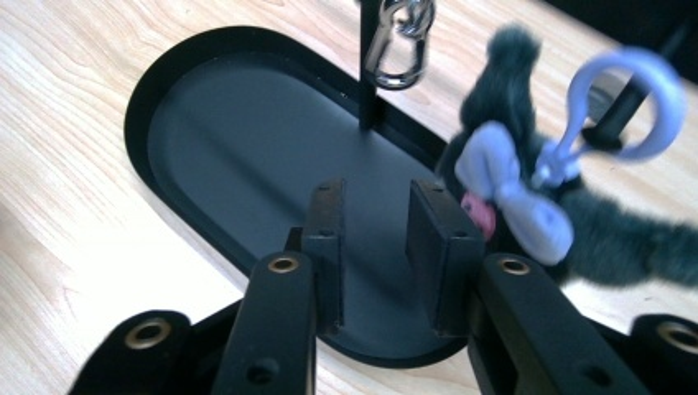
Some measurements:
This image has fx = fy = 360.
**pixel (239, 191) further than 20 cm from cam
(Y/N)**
Y

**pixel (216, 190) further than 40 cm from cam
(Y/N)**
N

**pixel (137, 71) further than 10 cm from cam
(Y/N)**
Y

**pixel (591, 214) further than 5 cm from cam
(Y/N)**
Y

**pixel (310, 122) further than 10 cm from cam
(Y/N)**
Y

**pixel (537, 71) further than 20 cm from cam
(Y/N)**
Y

